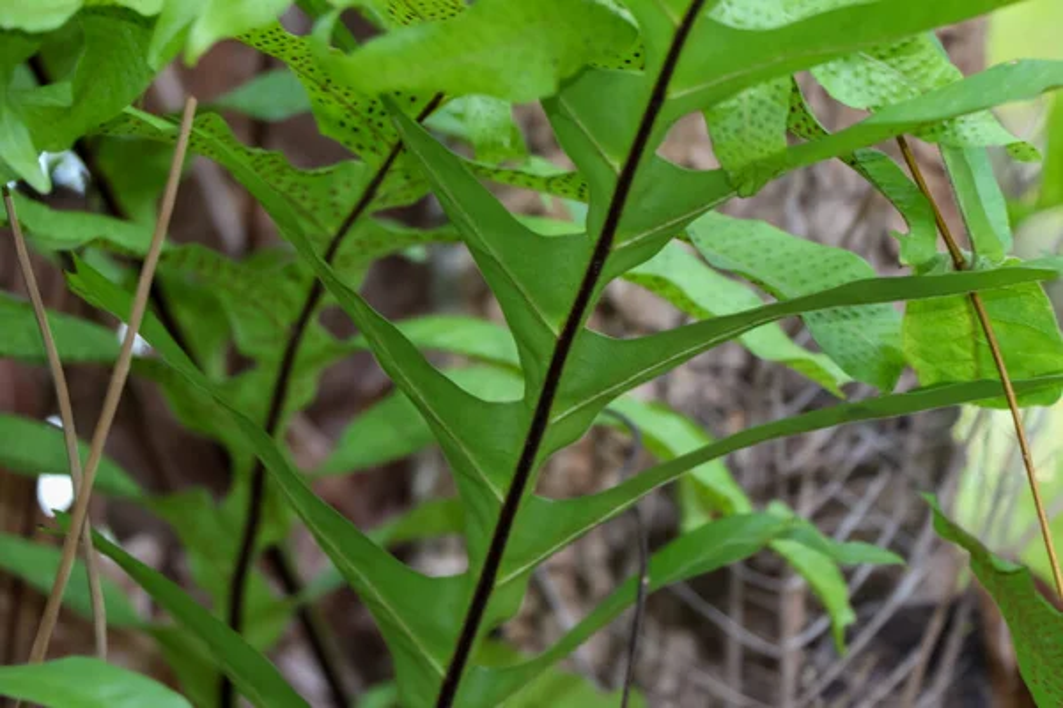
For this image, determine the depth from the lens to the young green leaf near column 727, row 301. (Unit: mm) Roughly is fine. about 857 millimeters
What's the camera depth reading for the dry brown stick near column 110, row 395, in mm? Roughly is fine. about 697 millimeters
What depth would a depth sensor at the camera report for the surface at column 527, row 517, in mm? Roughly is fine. about 758 millimeters
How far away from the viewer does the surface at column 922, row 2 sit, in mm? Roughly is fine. about 587 millimeters
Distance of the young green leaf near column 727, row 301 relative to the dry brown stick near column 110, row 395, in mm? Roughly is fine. about 326 millimeters
